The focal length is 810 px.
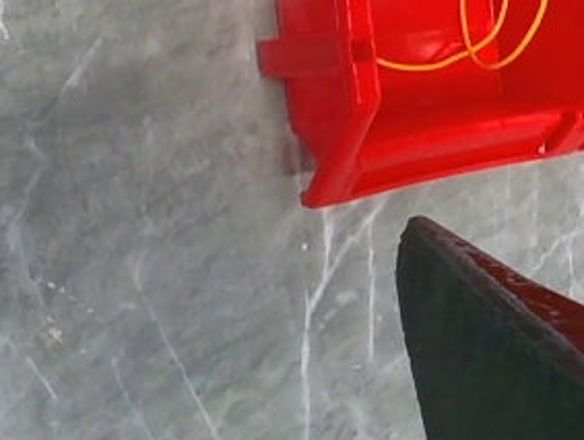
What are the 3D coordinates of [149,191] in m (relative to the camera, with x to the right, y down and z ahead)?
(-0.054, -0.011, 0.305)

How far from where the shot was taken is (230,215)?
31.9 centimetres

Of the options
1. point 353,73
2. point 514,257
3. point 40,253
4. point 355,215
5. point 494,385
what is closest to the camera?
point 494,385

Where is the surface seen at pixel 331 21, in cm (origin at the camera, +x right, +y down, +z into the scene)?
(1.3, -6.5, 26.2)

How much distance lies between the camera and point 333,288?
342 mm

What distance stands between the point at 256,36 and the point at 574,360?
9.64 inches

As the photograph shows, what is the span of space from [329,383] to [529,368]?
0.260 meters

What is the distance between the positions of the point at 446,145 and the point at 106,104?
12.6 centimetres

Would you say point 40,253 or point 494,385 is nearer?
point 494,385

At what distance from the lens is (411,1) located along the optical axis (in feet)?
1.094

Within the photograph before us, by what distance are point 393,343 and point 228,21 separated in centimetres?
15.4

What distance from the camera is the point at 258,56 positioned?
31.2 centimetres

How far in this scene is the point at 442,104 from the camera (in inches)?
13.39

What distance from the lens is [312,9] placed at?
0.277 metres

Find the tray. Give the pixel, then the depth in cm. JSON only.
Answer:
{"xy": [325, 48], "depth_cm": 26.1}

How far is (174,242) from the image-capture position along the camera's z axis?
0.312m

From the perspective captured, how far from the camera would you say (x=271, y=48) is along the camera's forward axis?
304mm

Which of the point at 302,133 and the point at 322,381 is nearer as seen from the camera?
the point at 302,133
